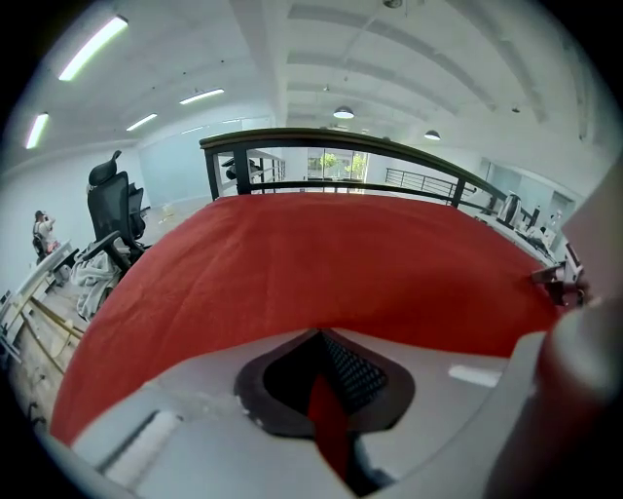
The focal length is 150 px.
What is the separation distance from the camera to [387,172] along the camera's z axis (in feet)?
23.969

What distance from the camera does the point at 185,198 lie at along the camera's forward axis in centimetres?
420.6

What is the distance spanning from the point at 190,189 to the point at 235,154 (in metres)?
5.834

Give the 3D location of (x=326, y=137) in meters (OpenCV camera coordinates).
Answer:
(0.042, -0.508, 0.534)

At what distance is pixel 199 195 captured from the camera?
4.292m

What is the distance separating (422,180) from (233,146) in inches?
288.59

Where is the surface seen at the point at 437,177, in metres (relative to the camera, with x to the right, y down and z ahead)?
(4.844, -3.146, 4.530)

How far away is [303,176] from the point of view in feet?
23.842

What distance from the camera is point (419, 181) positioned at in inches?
216.32

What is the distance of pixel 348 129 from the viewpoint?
516.4 cm

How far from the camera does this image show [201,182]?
4074 mm

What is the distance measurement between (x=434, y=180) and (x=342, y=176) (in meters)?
4.659

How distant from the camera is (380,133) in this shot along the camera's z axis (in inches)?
207.92

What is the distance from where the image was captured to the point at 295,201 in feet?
1.455

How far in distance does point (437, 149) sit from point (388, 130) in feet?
8.043

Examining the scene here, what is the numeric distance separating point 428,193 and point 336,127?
21.815 feet

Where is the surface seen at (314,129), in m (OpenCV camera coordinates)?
(-0.008, -0.537, 0.511)

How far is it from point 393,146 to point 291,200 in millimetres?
607
